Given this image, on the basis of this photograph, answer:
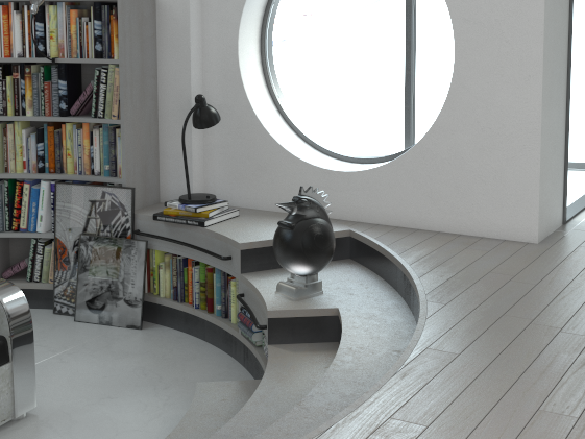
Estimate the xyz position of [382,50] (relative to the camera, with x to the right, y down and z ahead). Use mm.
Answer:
(2492, -4689, 25324)

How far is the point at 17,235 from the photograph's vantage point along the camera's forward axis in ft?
20.3

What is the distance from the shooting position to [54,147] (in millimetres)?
6115

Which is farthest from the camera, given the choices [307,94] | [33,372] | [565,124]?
[307,94]

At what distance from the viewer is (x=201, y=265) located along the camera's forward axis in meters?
5.62

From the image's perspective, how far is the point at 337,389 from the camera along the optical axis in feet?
11.9

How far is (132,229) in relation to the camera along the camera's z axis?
19.4 feet

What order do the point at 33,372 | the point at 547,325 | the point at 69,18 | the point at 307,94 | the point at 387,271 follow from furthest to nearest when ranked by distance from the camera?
the point at 307,94 → the point at 69,18 → the point at 387,271 → the point at 33,372 → the point at 547,325

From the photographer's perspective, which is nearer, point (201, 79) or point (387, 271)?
point (387, 271)

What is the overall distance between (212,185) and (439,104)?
120 feet

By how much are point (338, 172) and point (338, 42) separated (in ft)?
67.3

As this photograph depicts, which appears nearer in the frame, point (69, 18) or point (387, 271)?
point (387, 271)

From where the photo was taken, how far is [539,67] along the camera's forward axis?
4.87 metres

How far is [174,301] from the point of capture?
5844 mm

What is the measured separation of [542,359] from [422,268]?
1247 millimetres

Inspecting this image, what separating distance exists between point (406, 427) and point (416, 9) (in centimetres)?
4021

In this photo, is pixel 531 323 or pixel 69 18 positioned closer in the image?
pixel 531 323

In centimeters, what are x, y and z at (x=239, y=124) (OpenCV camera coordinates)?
(-34, -61, 594)

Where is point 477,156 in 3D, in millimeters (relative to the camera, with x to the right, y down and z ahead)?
(1038, -351, 5155)

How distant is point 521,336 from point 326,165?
2.33 m

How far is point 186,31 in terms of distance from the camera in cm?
586

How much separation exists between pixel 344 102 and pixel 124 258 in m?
20.3

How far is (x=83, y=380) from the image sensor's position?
5.12 meters
